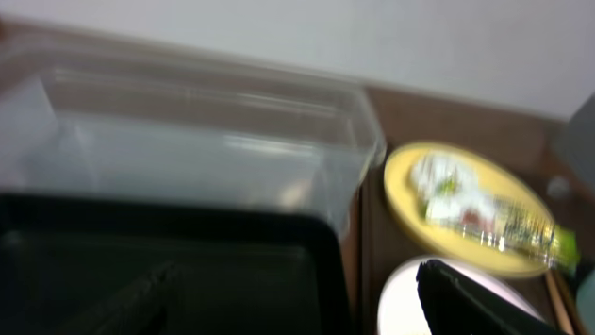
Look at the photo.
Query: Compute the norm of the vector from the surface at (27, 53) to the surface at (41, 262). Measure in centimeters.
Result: roughly 19.1 centimeters
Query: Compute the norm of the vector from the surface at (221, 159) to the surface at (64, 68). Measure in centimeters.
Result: roughly 20.8 centimeters
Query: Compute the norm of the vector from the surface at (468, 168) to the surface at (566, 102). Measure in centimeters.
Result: roughly 42.0 centimeters
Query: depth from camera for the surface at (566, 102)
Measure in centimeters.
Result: roughly 59.9 centimeters
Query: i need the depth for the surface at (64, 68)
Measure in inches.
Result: roughly 12.1 inches
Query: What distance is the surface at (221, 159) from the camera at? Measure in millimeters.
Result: roughly 244 millimeters
